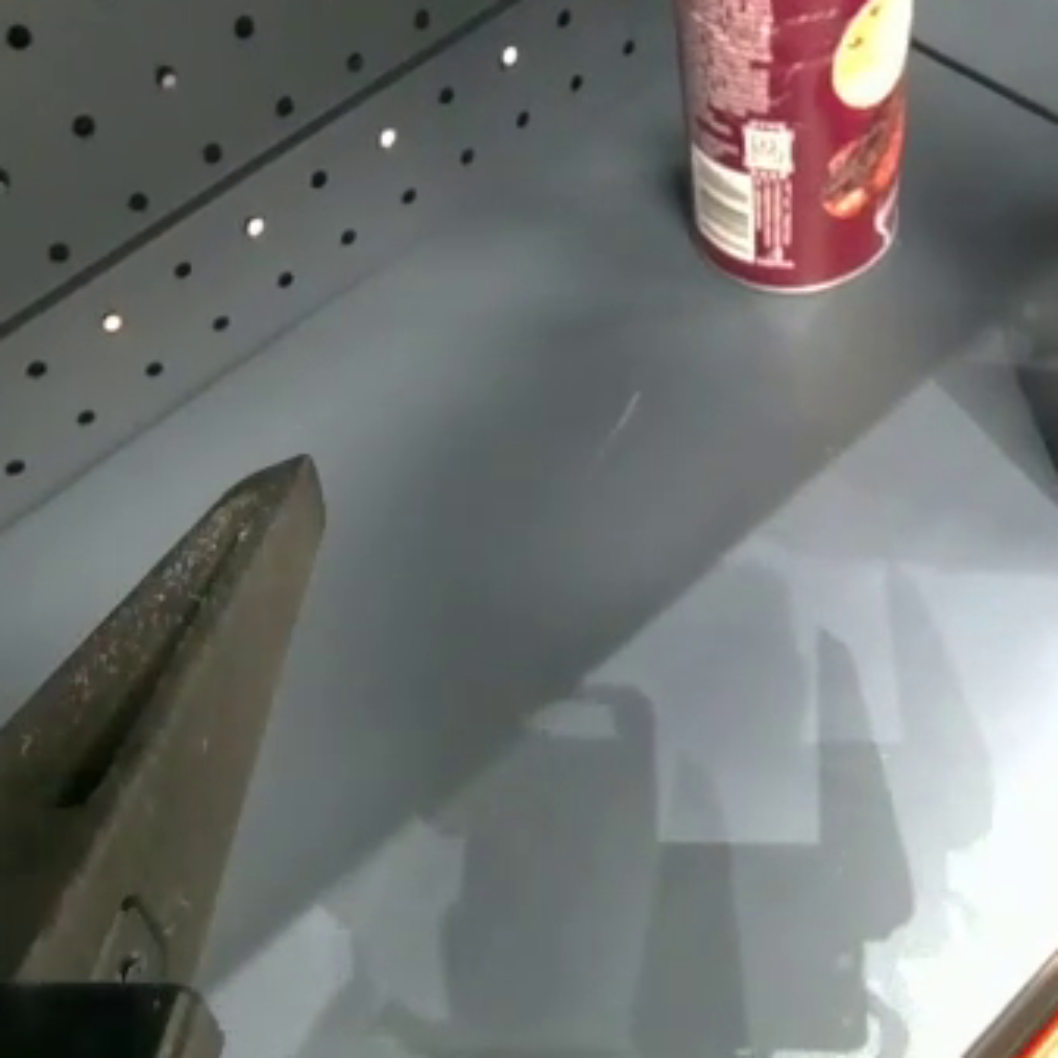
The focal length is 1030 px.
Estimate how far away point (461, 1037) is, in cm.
22.8
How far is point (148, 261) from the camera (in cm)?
29.2
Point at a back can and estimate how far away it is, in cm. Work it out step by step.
Location: (796, 129)
Edges: (687, 136), (906, 136)
Apparent span = 906 - 687 = 219 px
True span ≈ 6.1 cm
Depth = focal length * true span / apparent span = 1030 * 6.1 / 219 = 28.7 cm
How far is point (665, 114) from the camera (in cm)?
37.1
